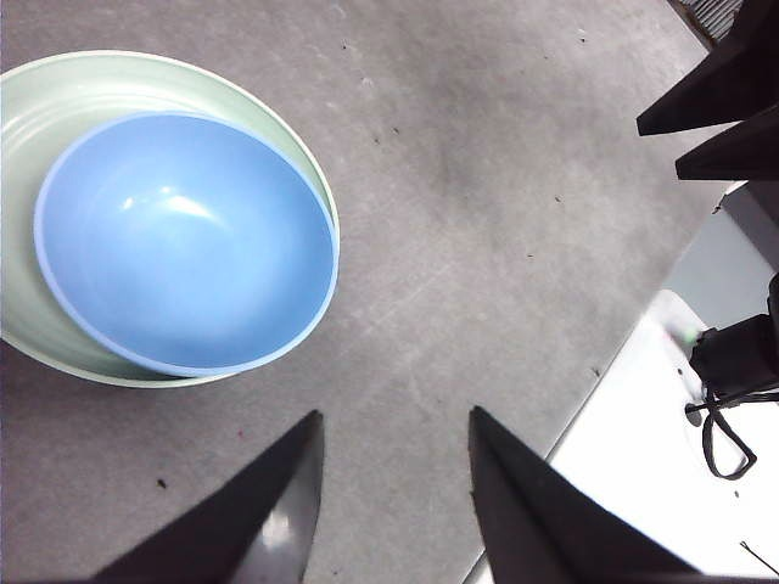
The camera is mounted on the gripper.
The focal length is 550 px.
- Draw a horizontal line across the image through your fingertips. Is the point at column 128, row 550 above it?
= no
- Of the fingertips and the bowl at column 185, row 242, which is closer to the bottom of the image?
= the fingertips
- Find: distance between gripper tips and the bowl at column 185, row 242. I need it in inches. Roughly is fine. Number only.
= 9
